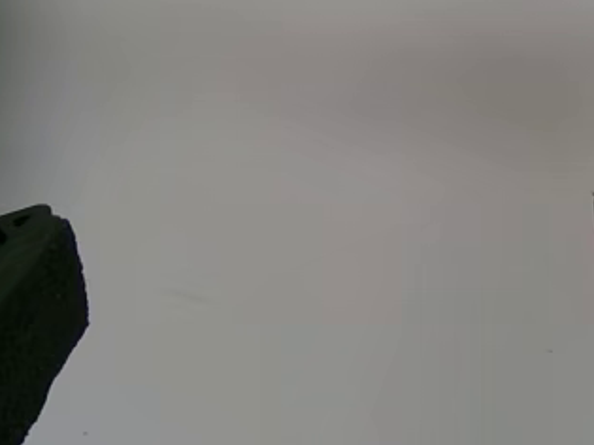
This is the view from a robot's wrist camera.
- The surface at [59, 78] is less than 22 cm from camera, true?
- no
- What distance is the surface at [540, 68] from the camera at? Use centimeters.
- approx. 35.6 cm
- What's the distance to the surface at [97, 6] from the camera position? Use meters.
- approx. 0.343 m
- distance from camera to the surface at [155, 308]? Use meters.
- approx. 0.322 m
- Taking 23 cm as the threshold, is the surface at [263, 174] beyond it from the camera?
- yes
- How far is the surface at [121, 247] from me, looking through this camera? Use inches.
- approx. 12.8 in
